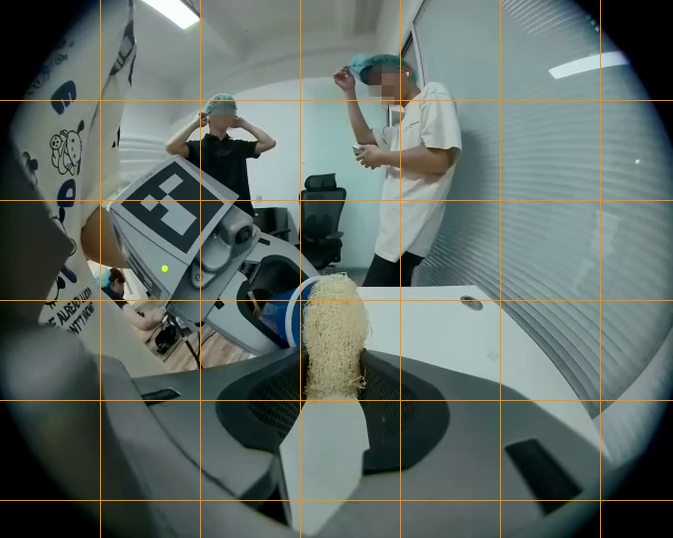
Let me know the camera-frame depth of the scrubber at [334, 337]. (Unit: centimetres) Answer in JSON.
{"value_cm": 9.6}
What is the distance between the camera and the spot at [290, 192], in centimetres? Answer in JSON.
{"value_cm": 160.9}
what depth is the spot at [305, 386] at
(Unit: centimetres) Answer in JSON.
{"value_cm": 9.4}
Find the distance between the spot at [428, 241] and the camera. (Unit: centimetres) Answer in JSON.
{"value_cm": 53.6}
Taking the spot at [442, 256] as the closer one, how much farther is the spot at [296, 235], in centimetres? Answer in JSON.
{"value_cm": 110.3}
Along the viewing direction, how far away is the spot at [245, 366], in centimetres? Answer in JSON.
{"value_cm": 6.6}
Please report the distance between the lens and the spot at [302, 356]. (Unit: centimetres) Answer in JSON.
{"value_cm": 9.3}
